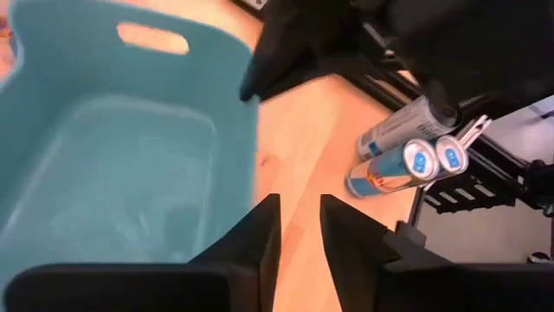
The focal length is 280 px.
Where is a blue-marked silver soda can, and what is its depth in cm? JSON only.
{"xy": [401, 169], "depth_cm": 33.9}
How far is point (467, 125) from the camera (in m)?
0.45
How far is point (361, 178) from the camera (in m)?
0.41
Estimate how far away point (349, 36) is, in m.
0.14
